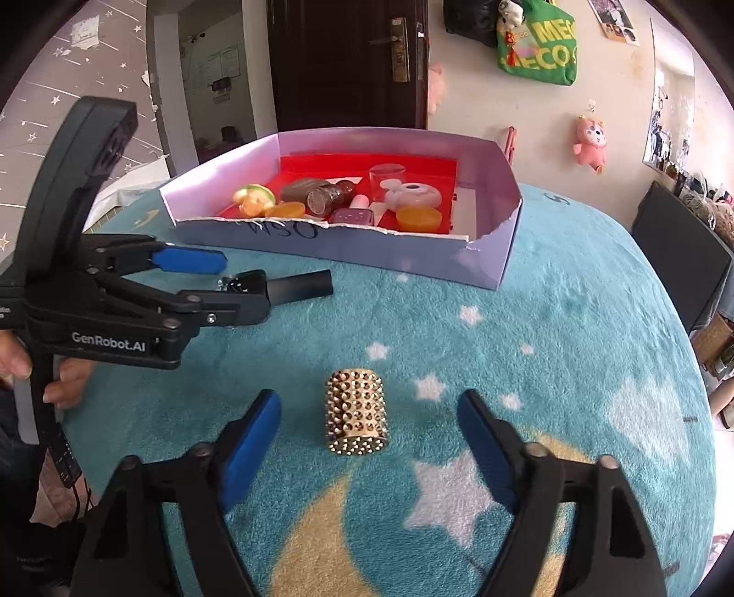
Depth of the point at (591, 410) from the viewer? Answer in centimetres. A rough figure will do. About 11 centimetres
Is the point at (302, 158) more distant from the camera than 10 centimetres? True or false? True
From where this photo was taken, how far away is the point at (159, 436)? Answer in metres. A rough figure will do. About 0.11 metres
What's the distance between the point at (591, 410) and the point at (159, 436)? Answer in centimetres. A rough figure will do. About 23 centimetres
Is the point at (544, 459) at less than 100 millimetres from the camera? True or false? True
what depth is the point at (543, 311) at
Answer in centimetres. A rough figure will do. About 16 centimetres
